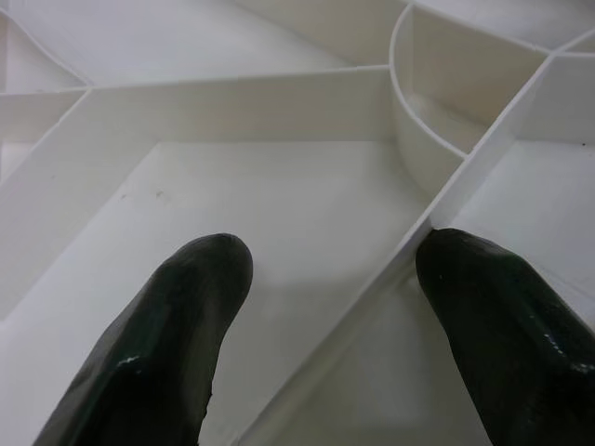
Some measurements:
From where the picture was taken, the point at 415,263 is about 10.3cm away.
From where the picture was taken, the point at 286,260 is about 11.6cm away.
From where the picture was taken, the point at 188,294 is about 6.7cm away.
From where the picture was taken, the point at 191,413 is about 6.3cm away.
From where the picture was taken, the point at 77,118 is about 14.2cm away.
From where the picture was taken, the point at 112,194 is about 15.9cm away.
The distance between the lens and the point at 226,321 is 8.3cm.
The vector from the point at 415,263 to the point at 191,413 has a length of 6.7cm.
